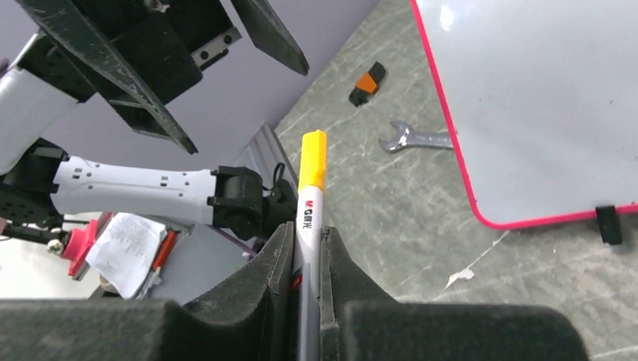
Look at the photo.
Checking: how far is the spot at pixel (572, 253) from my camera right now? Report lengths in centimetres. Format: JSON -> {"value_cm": 33.8}
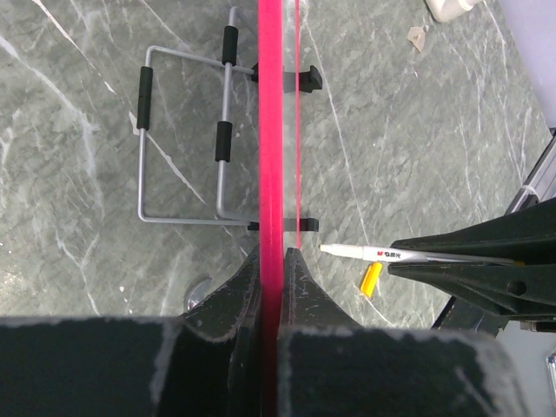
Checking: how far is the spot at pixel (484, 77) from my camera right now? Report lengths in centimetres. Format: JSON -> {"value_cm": 57.5}
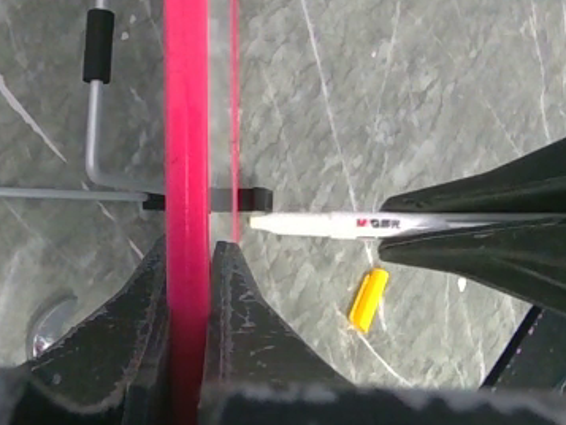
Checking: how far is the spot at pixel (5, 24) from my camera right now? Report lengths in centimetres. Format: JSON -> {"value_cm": 31.9}
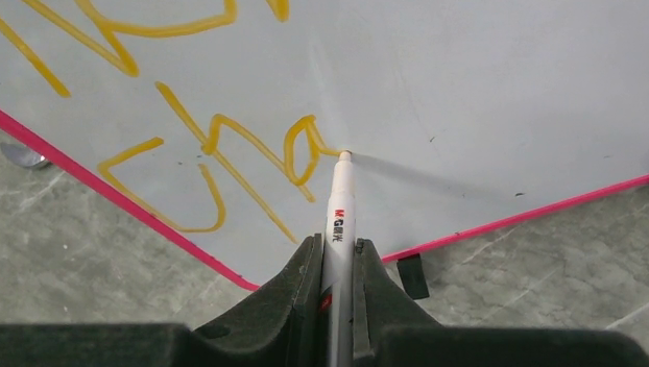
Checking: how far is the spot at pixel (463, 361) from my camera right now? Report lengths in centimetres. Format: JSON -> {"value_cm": 3.2}
